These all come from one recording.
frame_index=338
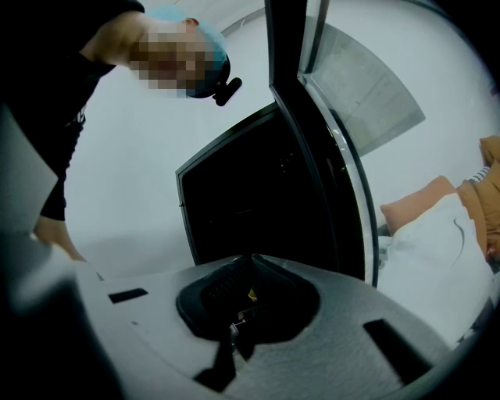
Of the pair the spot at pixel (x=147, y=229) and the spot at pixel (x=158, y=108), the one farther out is the spot at pixel (x=158, y=108).
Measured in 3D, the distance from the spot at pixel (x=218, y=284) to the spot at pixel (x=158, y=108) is 113.8 centimeters.
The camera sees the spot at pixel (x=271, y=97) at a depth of 52.6 centimeters.
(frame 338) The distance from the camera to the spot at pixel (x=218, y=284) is 6.7 centimeters.
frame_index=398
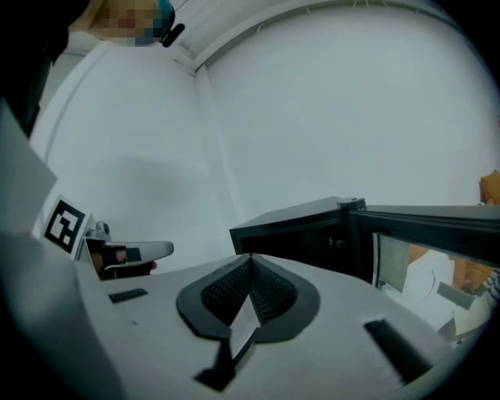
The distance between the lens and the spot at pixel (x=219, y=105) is 81.8 centimeters.
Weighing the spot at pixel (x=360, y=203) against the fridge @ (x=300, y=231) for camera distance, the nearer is the spot at pixel (x=360, y=203).
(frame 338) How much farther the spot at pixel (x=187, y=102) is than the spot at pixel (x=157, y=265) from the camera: 39.2 centimeters.
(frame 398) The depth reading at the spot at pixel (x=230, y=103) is 77.6 centimeters.
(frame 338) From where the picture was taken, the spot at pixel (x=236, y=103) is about 62.1 centimeters away.
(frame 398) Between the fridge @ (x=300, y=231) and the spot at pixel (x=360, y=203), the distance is 16.8 centimeters.
